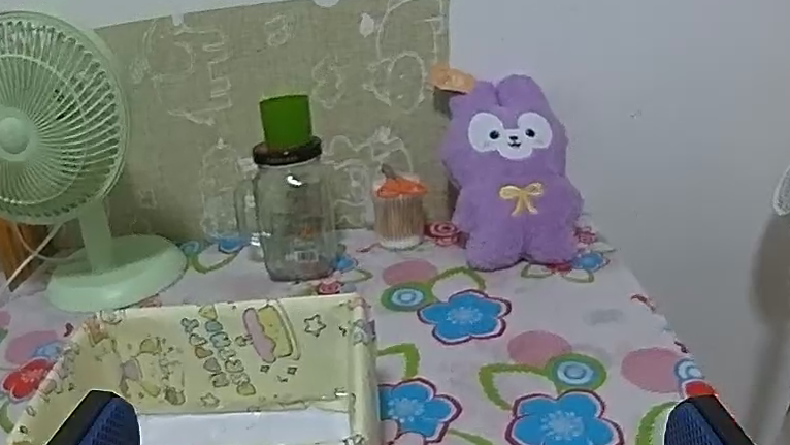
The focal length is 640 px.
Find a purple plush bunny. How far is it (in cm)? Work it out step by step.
Position in the image: (515, 171)
Endpoints: (455, 187), (566, 167)
Apparent span = sqrt((566 - 455)**2 + (187 - 167)**2) = 113 px
Physical span ~ 12.1 cm
Distance = focal length * physical span / apparent span = 640 * 12.1 / 113 = 68.5 cm
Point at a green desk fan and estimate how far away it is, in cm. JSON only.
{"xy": [35, 151], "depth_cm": 51.9}
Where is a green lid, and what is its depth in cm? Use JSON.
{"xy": [286, 121], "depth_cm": 61.9}
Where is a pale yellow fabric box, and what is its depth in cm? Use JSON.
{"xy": [241, 419], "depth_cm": 42.8}
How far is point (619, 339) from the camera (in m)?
0.511
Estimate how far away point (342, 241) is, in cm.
75.6
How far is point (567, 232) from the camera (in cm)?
65.3
